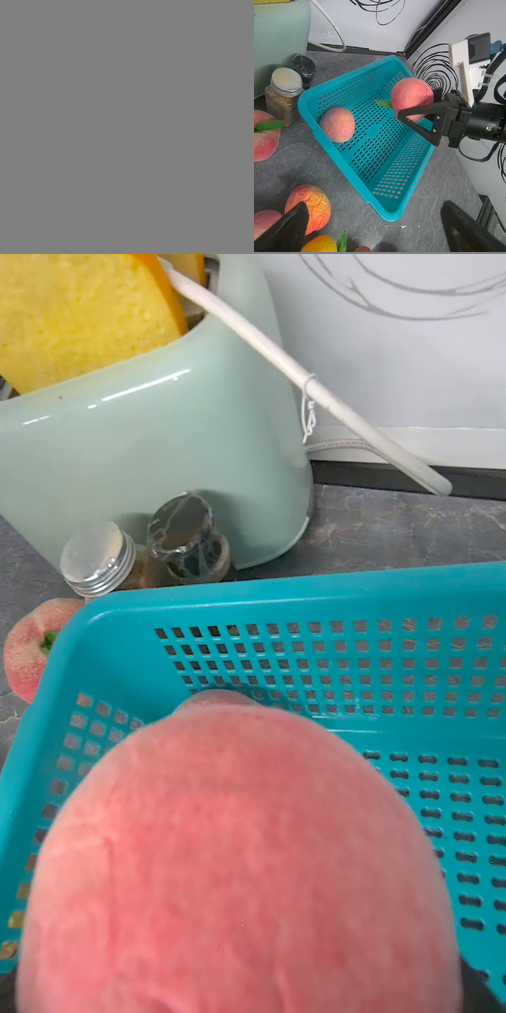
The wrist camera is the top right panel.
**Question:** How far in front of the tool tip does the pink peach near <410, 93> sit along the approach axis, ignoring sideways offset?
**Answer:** about 16.1 centimeters

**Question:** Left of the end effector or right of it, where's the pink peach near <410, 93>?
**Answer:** right

